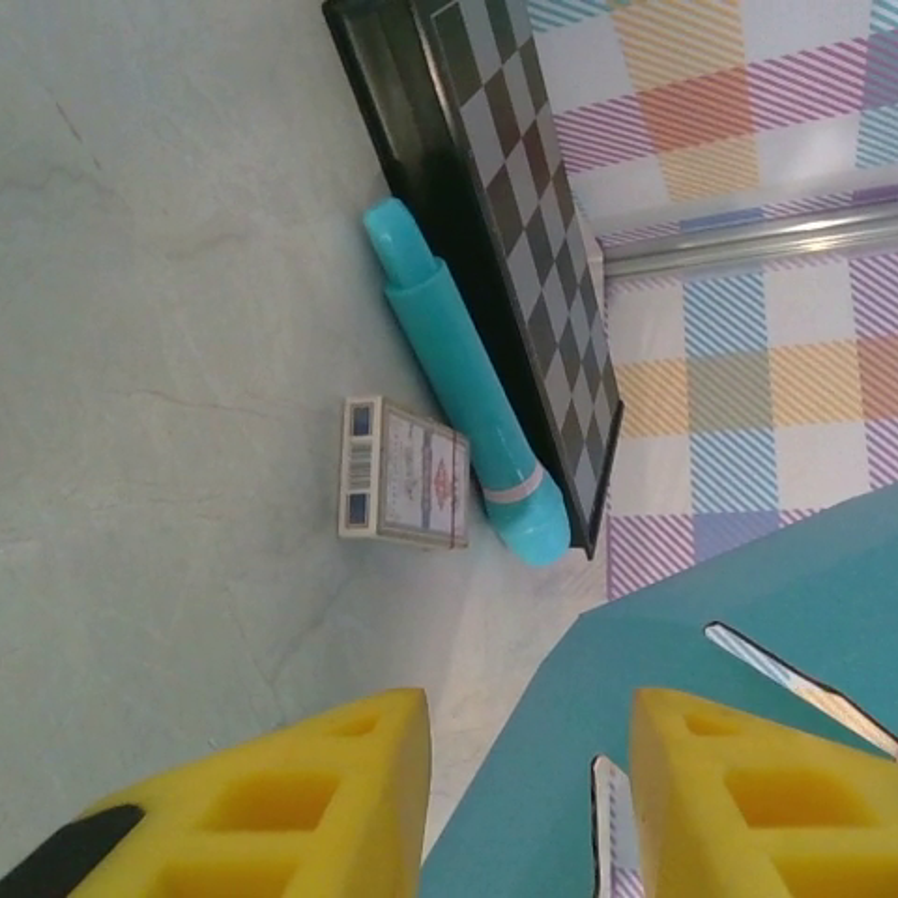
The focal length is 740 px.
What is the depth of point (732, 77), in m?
0.58
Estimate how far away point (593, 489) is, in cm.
53.1
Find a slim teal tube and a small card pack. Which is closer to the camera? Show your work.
Slim teal tube: at (461, 384), depth ≈ 37.2 cm
Small card pack: at (405, 472), depth ≈ 32.1 cm
Compare the depths: 32.1 < 37.2
Closer: small card pack
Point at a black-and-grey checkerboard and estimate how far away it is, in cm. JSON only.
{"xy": [517, 244], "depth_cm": 41.0}
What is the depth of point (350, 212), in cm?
32.7
